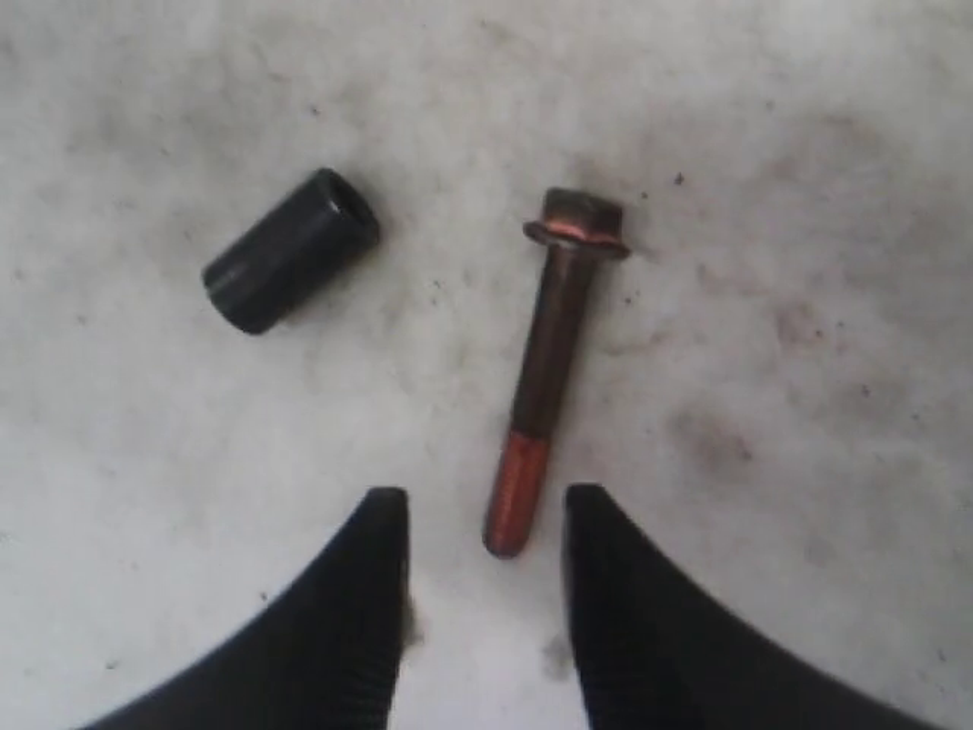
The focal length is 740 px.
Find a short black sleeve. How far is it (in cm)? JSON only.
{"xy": [291, 251], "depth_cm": 14.6}
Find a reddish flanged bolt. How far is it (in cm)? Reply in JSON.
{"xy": [551, 367], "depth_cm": 14.3}
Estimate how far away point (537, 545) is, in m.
0.160
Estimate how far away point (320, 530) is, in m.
0.170
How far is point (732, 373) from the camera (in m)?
0.146
